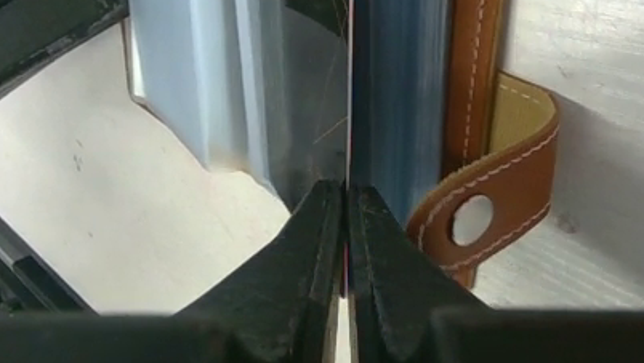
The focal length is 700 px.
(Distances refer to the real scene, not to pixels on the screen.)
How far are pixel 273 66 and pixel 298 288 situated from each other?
0.097 meters

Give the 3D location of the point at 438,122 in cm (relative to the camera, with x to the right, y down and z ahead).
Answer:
(2.5, -1.3, 15.0)

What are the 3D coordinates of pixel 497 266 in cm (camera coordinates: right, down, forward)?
(4.2, 2.0, 16.6)

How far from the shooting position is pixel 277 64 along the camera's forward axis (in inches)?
6.81

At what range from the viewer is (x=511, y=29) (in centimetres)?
13.7

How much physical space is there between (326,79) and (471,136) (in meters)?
0.035

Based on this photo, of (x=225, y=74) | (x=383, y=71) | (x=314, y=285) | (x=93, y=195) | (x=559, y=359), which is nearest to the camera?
(x=559, y=359)

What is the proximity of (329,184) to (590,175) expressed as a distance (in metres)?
0.052

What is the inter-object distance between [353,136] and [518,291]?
0.054m

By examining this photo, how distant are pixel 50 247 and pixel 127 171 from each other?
16.3 centimetres

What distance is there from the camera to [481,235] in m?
0.135

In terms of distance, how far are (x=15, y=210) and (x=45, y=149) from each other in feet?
0.360

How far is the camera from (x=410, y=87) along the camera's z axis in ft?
0.478

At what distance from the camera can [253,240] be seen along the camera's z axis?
24.8 centimetres

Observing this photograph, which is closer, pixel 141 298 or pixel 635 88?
pixel 635 88

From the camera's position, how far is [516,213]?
0.445 feet

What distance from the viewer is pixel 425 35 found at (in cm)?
13.9

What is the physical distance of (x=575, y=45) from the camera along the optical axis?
5.02 inches

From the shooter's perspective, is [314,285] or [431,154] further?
[431,154]

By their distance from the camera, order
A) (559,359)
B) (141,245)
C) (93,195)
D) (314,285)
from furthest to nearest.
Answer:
(93,195), (141,245), (314,285), (559,359)

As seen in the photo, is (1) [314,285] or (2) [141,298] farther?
(2) [141,298]

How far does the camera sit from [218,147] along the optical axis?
0.212 metres

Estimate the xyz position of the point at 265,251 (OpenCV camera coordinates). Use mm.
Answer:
(-8, 10, 104)
